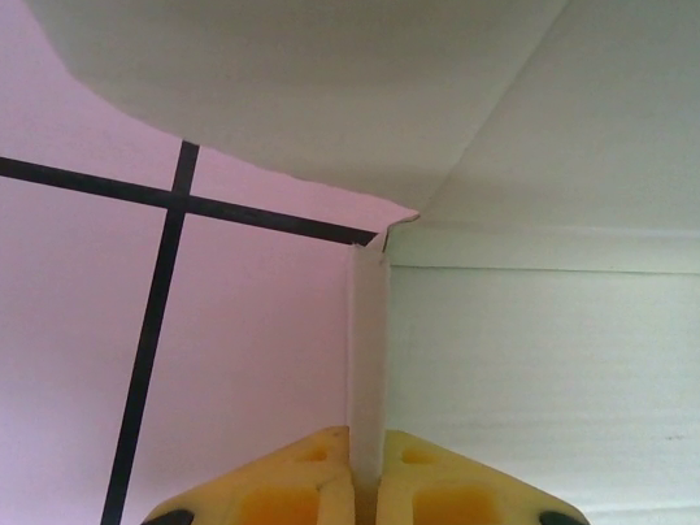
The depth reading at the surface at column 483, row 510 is 0.07 metres.
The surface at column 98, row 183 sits 0.11 metres from the camera.
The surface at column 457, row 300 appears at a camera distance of 0.12 metres.
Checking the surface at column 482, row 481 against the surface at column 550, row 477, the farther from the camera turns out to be the surface at column 550, row 477.
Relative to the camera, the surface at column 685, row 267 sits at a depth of 0.12 metres.
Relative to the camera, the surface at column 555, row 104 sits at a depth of 0.12 metres.
